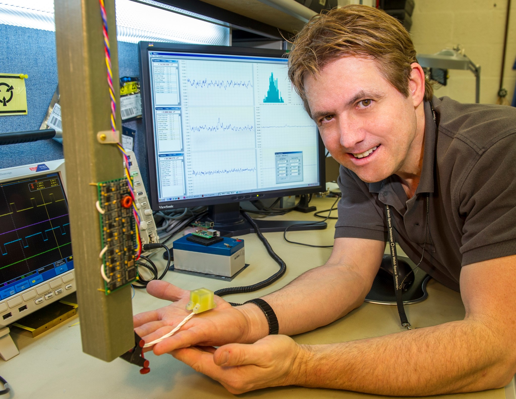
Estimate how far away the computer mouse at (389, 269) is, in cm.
97.2
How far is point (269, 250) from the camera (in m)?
0.880
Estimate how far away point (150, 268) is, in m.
0.920
